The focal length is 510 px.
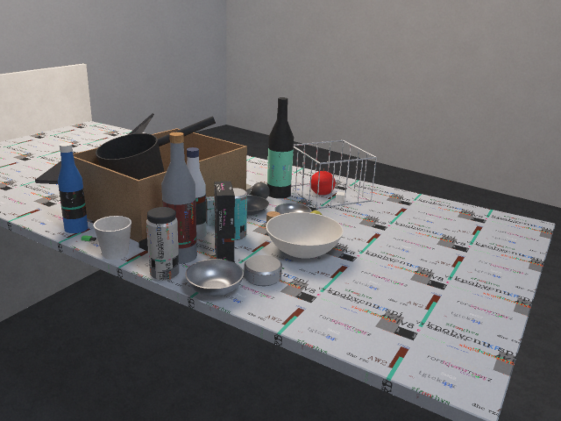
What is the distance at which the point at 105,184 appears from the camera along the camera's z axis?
129.3 cm

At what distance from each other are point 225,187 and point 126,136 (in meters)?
0.460

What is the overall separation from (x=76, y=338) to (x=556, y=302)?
2272 mm

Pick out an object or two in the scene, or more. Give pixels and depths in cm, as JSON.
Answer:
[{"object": "ball", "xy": [260, 190], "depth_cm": 153.3}, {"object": "can", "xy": [263, 270], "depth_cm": 111.3}, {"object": "bottle", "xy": [181, 198], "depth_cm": 112.9}, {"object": "pot", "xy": [137, 146], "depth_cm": 147.3}]

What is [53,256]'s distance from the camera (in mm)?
2396

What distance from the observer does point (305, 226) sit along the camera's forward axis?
1341 millimetres

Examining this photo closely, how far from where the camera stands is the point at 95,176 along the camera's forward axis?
51.64 inches

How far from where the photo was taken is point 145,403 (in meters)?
1.835

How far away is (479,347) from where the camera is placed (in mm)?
963

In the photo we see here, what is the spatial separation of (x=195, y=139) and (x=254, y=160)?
0.365m

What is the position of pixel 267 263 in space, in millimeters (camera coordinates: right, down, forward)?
(-28, 118, 1142)

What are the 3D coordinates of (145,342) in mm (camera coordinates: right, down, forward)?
(-570, 559, 2150)

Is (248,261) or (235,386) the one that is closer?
(248,261)

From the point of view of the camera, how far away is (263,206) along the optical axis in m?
1.498

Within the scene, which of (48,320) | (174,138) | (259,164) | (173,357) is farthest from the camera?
(48,320)

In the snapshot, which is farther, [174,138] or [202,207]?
[202,207]

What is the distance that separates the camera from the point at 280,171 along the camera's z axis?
1.554m

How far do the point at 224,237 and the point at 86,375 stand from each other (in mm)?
1160
